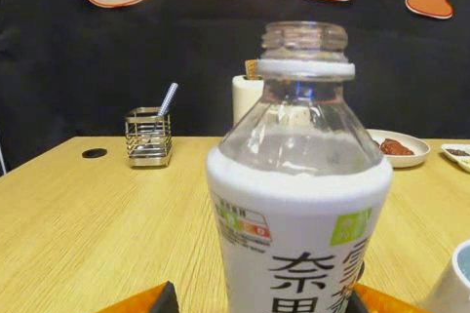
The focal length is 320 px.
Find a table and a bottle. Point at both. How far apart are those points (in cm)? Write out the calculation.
Table: at (20, 253), depth ≈ 25.6 cm
Bottle: at (298, 223), depth ≈ 8.3 cm
Gap in the image plane ≈ 28.7 cm
Depth gap = 25.6 − 8.3 = 17.3 cm
Total distance = √(gap in the image plane² + depth gap²) = √(28.7² + 17.3²) = 33.5 cm
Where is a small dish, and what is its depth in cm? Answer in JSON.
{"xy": [397, 146], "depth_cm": 59.6}
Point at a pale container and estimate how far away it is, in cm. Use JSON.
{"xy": [248, 94], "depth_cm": 43.4}
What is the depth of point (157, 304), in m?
0.117
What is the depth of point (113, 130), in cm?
76.0
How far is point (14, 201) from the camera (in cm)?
36.8
